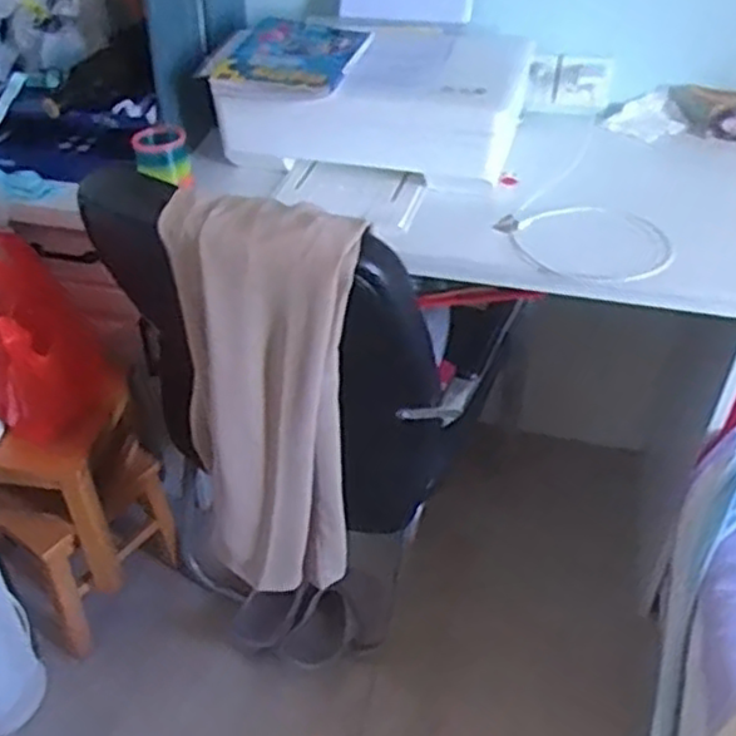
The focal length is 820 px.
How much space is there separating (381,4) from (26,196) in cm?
68.2

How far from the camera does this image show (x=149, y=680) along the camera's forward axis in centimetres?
142.6

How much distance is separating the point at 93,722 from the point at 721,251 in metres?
1.242

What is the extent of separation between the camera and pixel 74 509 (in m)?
1.328

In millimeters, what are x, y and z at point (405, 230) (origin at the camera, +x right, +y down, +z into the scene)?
(52, -203, 1213)

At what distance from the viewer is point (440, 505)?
1.609 metres

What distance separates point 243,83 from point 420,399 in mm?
533

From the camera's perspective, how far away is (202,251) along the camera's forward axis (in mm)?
891

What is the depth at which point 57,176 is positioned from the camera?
137.2cm

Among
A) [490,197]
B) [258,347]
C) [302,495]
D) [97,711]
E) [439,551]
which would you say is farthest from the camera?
[439,551]

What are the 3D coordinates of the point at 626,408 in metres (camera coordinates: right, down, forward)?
(0.490, 0.076, 1.650)

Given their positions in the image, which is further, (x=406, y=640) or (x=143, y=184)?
(x=406, y=640)

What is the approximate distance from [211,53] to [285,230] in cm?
68.8

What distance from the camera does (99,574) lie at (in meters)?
1.423

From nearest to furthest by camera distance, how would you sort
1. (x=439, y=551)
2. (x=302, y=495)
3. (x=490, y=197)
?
(x=302, y=495), (x=490, y=197), (x=439, y=551)

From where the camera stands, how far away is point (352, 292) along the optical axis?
885 mm

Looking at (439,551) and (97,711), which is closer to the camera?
(97,711)

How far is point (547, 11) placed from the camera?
139.5cm

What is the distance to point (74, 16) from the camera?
1.266 m

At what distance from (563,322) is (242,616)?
0.806 metres

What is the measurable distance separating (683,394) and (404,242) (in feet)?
2.381

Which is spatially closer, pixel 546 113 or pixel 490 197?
pixel 490 197

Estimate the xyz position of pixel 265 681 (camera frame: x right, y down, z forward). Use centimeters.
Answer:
(-18.6, 55.8, 146.1)
